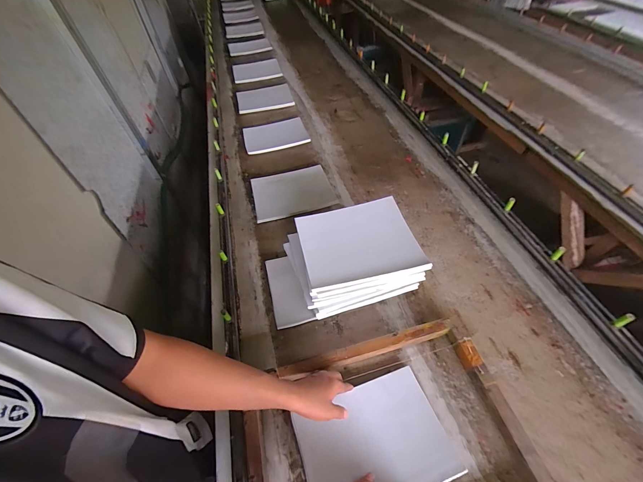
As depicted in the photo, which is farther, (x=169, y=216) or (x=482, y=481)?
(x=169, y=216)

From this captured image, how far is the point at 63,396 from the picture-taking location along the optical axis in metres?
0.249

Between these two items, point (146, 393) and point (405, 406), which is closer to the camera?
point (146, 393)

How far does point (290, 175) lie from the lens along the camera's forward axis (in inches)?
40.62

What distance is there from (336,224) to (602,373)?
0.653m

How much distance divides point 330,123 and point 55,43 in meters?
0.878

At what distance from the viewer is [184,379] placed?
0.401 m

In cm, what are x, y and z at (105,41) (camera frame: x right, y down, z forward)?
(-82.5, -76.4, 110.0)

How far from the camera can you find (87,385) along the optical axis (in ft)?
0.921

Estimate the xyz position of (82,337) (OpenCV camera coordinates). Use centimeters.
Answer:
(-23.1, 9.3, 27.8)

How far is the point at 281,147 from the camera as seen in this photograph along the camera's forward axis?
1.134 m

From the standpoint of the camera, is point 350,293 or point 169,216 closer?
point 350,293

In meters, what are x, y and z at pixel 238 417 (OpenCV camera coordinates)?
(-0.165, 0.351, 0.572)

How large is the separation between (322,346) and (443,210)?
567mm

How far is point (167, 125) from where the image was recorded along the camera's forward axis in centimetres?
145.8

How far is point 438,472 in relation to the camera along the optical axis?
0.512 meters

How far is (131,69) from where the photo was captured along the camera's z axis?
123.0cm

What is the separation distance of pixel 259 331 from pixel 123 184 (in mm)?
701

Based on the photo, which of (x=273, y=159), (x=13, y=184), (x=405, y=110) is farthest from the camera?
(x=405, y=110)

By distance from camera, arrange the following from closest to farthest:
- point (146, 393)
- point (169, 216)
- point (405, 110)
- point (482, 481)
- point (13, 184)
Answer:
point (146, 393), point (482, 481), point (13, 184), point (405, 110), point (169, 216)

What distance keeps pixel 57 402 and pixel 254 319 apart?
1.635 ft

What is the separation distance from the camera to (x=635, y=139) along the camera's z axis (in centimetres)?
104.1

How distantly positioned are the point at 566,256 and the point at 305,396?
111.8 centimetres
